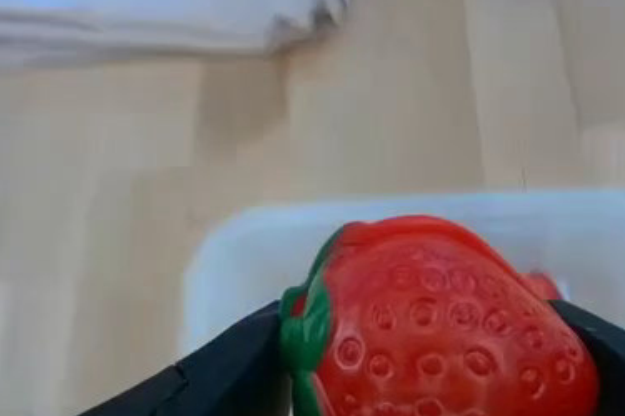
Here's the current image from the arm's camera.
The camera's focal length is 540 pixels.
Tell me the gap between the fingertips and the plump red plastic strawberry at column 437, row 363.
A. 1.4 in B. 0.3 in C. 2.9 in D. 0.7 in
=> A
